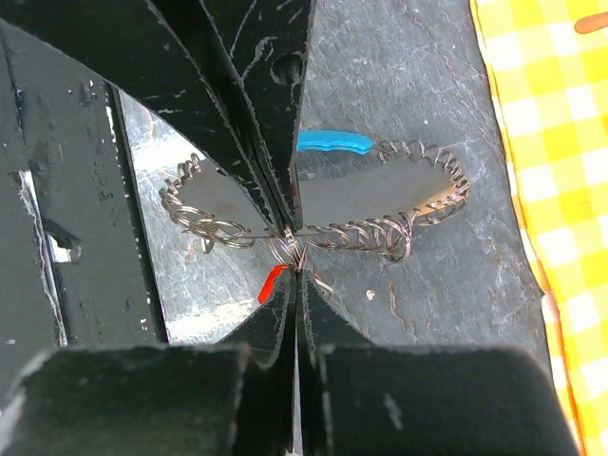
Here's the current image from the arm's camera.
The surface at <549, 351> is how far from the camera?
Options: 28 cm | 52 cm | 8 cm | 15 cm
28 cm
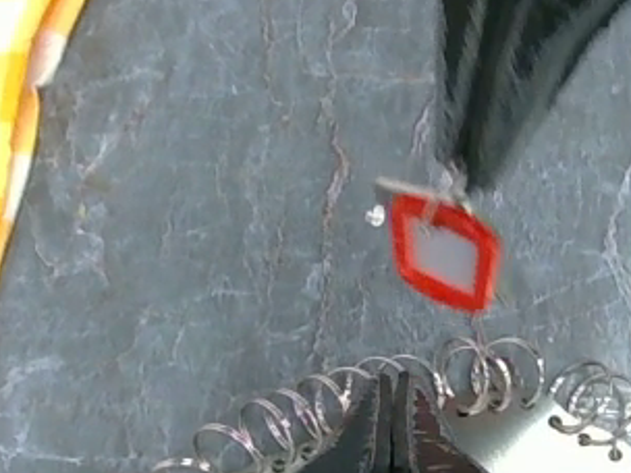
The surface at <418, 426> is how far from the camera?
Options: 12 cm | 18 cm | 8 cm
12 cm
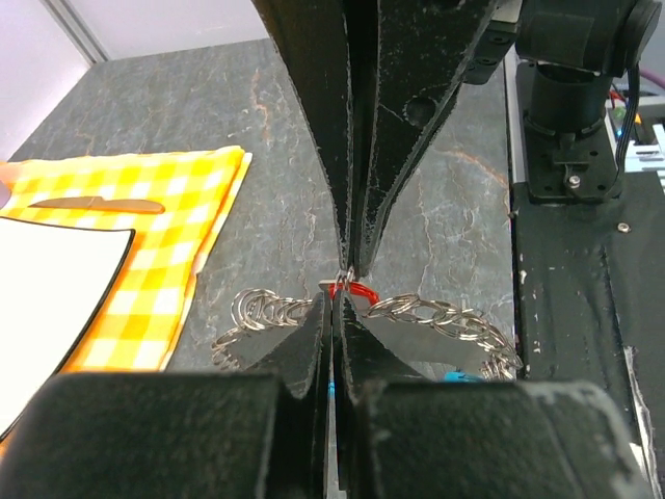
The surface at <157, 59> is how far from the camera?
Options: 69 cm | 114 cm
69 cm
